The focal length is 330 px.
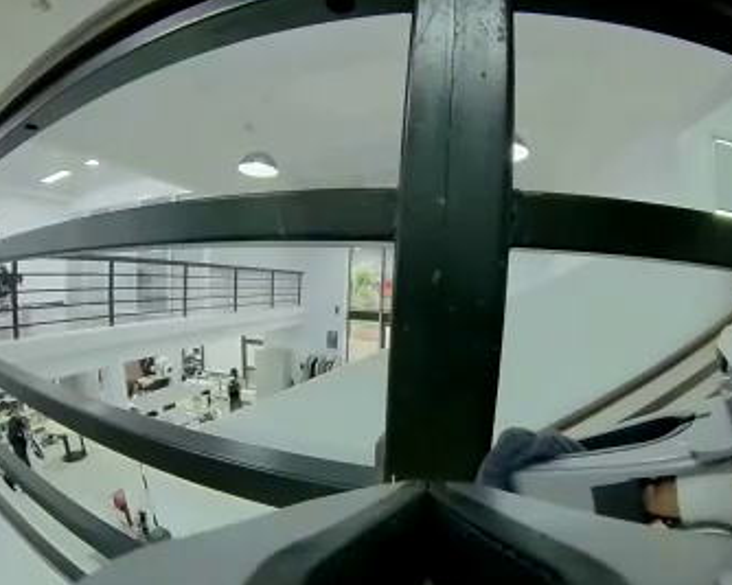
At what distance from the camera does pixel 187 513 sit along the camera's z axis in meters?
2.154

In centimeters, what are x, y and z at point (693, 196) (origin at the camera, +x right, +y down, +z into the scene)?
(270.9, -90.2, 196.4)

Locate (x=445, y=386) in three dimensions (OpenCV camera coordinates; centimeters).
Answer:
(3.9, 4.7, 15.8)

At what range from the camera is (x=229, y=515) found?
2.024 m

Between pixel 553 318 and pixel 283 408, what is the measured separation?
155.9cm

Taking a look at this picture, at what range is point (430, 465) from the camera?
162 millimetres

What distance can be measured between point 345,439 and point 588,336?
1.400 m

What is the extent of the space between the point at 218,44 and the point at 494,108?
240 millimetres

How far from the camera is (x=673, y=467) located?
0.242 ft

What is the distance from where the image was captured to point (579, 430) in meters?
1.337

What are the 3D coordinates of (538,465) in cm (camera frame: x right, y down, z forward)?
(8.3, 8.6, 13.7)

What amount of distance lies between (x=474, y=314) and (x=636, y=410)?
1.794m

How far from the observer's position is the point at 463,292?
0.154 metres

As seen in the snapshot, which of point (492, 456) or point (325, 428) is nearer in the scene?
point (492, 456)

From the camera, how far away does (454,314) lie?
15.6 centimetres

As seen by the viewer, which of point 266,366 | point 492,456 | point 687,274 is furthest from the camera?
point 266,366

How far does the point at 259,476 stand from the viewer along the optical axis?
20.6 centimetres

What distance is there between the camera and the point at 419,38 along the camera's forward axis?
0.161 m

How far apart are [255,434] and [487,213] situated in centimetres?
214.3

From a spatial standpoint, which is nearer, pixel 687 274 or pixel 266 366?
pixel 687 274

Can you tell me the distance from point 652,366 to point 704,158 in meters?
2.271

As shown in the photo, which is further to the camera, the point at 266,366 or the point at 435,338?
the point at 266,366

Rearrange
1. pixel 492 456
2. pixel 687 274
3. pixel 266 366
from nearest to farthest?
pixel 492 456 < pixel 687 274 < pixel 266 366
